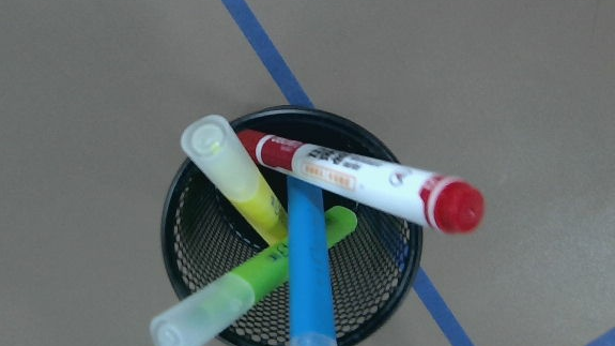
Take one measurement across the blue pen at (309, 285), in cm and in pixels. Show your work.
Physical span ≈ 1.3 cm
Opposite edges: (290, 287), (329, 285)
Span in the image = √((329 - 290)² + (287 - 285)²) = 39 px
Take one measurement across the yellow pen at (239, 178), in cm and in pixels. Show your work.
Physical span ≈ 1.4 cm
Opposite edges: (223, 193), (254, 166)
Span in the image = √((254 - 223)² + (193 - 166)²) = 41 px
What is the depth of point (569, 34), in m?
0.252
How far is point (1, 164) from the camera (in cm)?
26.4
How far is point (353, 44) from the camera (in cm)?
25.5
